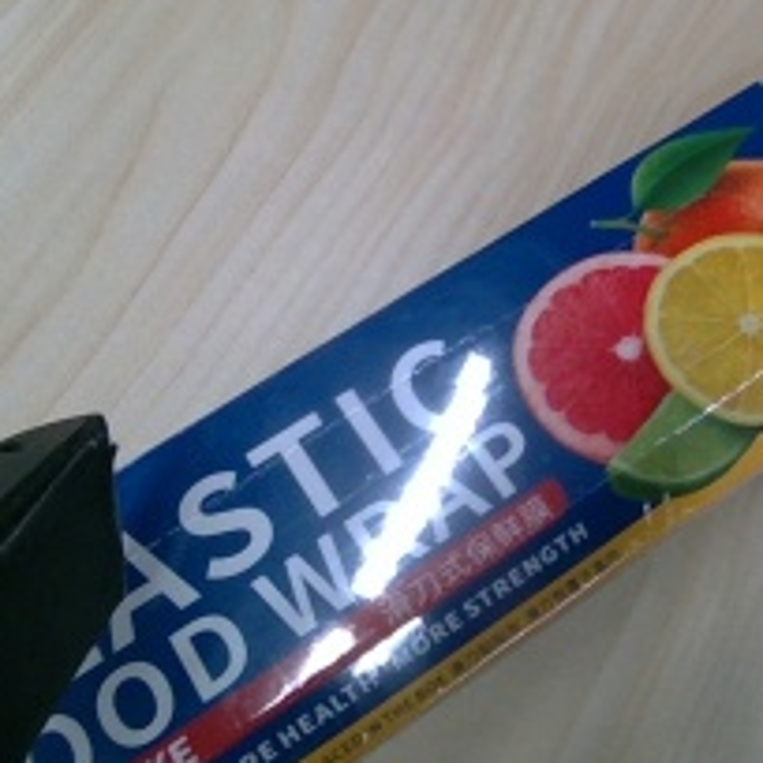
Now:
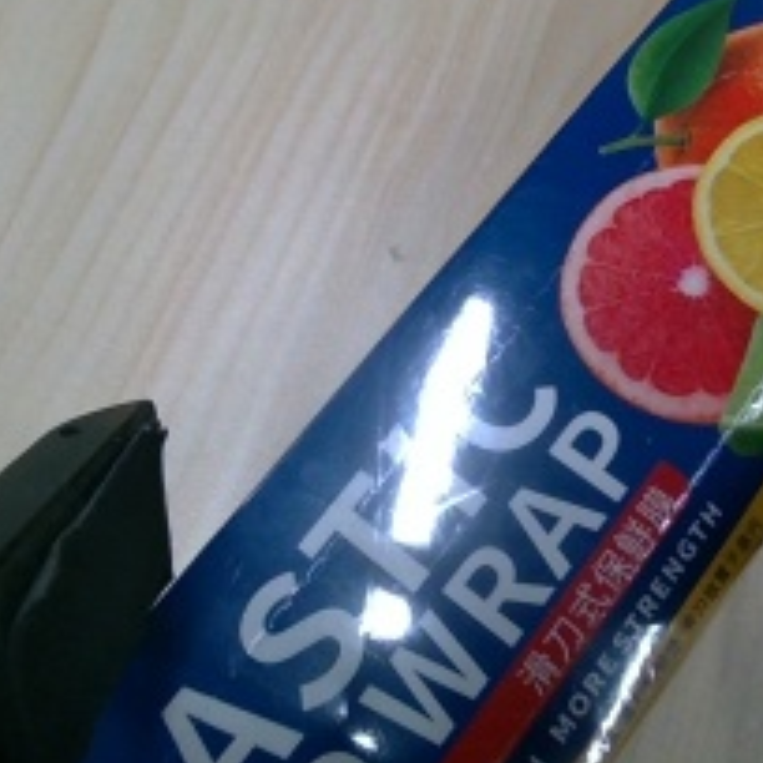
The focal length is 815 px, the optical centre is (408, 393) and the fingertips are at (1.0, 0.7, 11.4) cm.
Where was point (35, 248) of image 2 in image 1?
[167, 301]
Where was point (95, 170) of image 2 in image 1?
[229, 239]
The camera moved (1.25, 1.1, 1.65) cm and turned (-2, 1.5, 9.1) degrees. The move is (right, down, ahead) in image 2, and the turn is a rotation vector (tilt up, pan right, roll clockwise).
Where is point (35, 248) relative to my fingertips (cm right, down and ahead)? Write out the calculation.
In image 1: (167, 301)
Lens distortion: small
Corrected for the turn = (167, 301) rotated by (2, -1.5, -9.1) degrees = (129, 313)
Parallax in x = 129 - 35 = 94 px
Pixels from centre = 129 - 408 = -279 px
Depth = (focal length × move right - pixels from centre × move ahead) / parallax = (815 × 1.25 - (-279) × 1.65) / 94 = (1018.75 - (-460.35)) / 94 = 1479.1 / 94 = 15.7 cm
Right of the camera = (x - centre x) × depth / focal length = (35 - 408) × 15.7 / 815 = -7.2 cm
Down from the camera = (y - centre y) × depth / focal length = (248 - 393) × 15.7 / 815 = -2.8 cm
Offset = (right, down, depth) - fingertips = (-7.2, -2.8, 15.7) - (1.0, 0.7, 11.4) = (-8.2, -3.5, 4.3) cm
Between the fingers? no
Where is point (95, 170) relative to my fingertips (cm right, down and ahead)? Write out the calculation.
In image 1: (229, 239)
Lens distortion: small
Corrected for the turn = (229, 239) rotated by (2, -1.5, -9.1) degrees = (181, 241)
Parallax in x = 181 - 95 = 86 px
Pixels from centre = 181 - 408 = -227 px
Depth = (focal length × move right - pixels from centre × move ahead) / parallax = (815 × 1.25 - (-227) × 1.65) / 86 = (1018.75 - (-374.55)) / 86 = 1393.3 / 86 = 16.2 cm
Right of the camera = (x - centre x) × depth / focal length = (95 - 408) × 16.2 / 815 = -6.2 cm
Down from the camera = (y - centre y) × depth / focal length = (170 - 393) × 16.2 / 815 = -4.4 cm
Offset = (right, down, depth) - fingertips = (-6.2, -4.4, 16.2) - (1.0, 0.7, 11.4) = (-7.2, -5.1, 4.8) cm
Between the fingers? no
